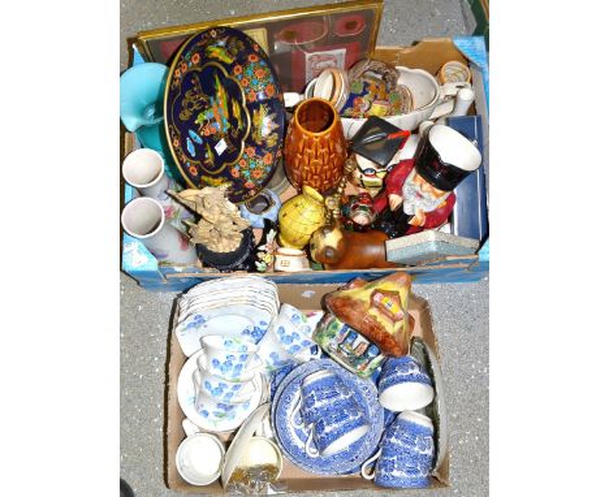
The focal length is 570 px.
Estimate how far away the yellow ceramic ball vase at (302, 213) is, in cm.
96.1
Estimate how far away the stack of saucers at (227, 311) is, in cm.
96.9
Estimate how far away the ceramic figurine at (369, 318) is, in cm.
89.7
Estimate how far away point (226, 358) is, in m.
0.90
